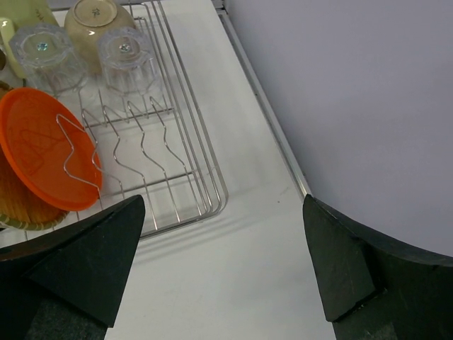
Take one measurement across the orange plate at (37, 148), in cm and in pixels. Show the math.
Physical span: about 14.6 cm
Edge pixels: (10, 91), (87, 207)
Apparent span = sqrt((87 - 10)^2 + (207 - 91)^2) = 139 px
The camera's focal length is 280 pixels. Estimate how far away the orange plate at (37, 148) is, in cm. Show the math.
Depth = focal length * physical span / apparent span = 280 * 14.6 / 139 = 29.4 cm
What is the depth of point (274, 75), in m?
0.492
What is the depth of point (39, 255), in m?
0.074
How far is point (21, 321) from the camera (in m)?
0.068
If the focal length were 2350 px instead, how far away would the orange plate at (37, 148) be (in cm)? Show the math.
Depth = focal length * physical span / apparent span = 2350 * 14.6 / 139 = 246.8 cm
